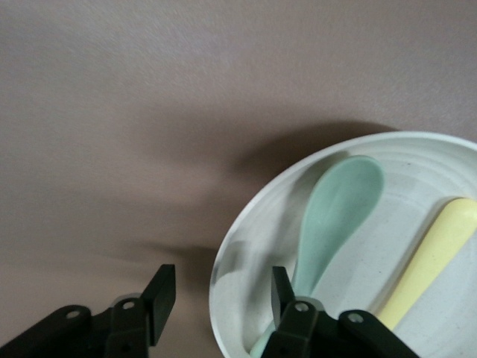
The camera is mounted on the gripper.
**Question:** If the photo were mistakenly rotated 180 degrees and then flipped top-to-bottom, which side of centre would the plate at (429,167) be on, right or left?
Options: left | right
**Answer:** left

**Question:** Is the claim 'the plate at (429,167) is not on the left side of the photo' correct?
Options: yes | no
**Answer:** yes

